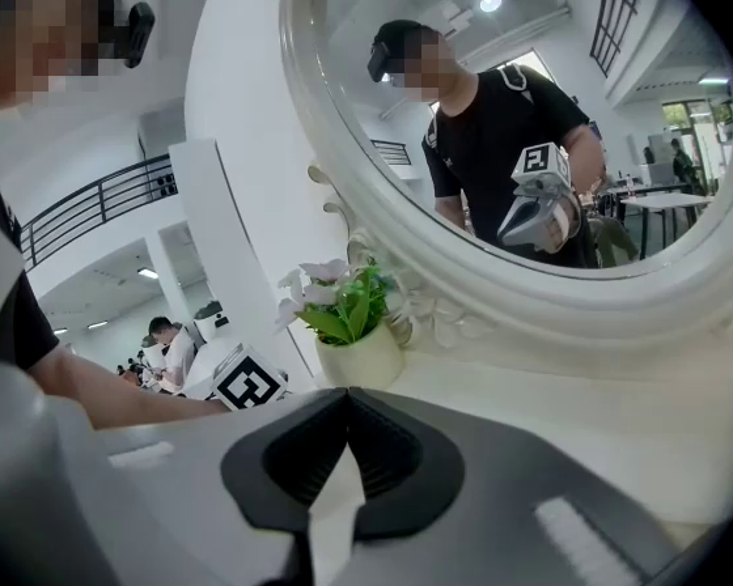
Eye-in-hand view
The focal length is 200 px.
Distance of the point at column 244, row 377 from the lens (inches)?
7.2 inches.

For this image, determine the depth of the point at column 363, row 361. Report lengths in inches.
9.4 inches.

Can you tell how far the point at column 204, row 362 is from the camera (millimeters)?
941 millimeters.

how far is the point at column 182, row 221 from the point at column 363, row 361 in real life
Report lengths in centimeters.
339.2 centimeters.

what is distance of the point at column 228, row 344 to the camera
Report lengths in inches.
45.9 inches.

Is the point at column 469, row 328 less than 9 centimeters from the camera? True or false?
False.

